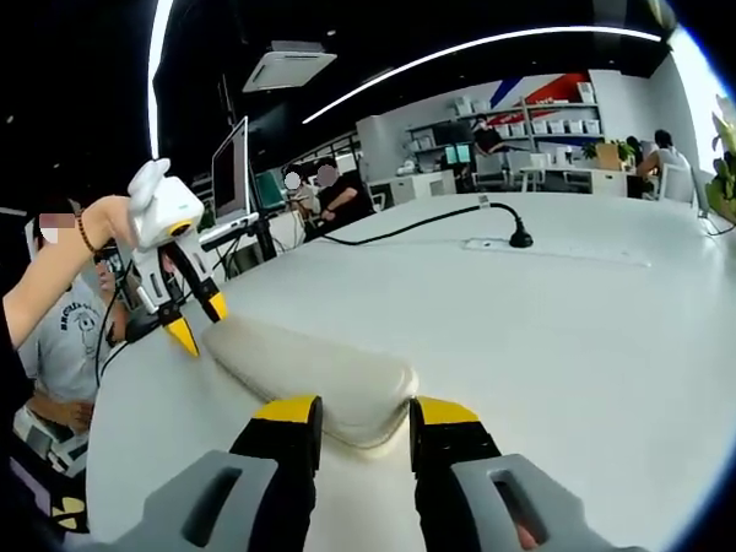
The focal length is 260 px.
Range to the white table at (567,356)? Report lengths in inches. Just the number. 5.4
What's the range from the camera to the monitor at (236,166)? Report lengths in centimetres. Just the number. 54.7
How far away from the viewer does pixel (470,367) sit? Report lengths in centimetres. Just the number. 16.3
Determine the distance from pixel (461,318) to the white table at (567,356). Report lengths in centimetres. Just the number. 10.2
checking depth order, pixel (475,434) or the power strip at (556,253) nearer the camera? pixel (475,434)
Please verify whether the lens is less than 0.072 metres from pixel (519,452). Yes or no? no
